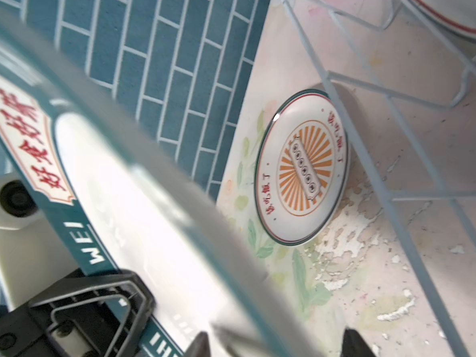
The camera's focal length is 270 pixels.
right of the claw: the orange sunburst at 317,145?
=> Yes.
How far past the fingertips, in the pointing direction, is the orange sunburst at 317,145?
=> Approx. 25.4 centimeters.
